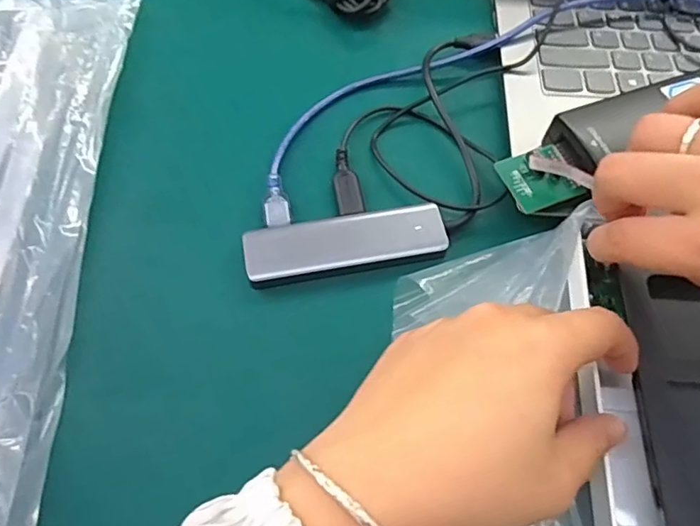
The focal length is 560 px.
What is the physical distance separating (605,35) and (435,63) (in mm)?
110

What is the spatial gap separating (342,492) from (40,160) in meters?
0.235

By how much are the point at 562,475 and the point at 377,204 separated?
16.8 centimetres

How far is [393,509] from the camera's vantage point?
0.550 ft

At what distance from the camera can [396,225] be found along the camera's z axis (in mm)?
295

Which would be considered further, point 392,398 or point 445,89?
point 445,89

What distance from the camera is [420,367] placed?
0.677 ft

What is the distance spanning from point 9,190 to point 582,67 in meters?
0.328

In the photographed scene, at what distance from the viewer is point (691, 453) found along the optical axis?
23.6 centimetres

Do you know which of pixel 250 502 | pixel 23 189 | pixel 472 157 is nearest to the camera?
pixel 250 502

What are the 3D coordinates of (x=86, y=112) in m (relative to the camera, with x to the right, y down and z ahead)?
(-0.149, -0.085, 0.315)

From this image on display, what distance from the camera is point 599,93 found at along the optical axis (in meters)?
0.333

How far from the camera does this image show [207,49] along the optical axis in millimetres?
355

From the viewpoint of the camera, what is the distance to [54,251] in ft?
0.927

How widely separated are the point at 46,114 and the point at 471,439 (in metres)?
0.268

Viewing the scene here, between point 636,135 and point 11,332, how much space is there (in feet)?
0.933

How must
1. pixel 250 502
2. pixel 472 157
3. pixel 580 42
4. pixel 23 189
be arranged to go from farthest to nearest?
pixel 580 42, pixel 472 157, pixel 23 189, pixel 250 502

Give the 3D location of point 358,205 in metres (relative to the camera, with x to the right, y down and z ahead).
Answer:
(0.005, -0.031, 0.303)

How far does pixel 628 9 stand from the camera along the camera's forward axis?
366mm

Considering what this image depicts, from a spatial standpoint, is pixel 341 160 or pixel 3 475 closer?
pixel 3 475

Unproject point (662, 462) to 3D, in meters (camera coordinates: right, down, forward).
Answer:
(0.125, 0.080, 0.231)

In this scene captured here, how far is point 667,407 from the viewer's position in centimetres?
24.3
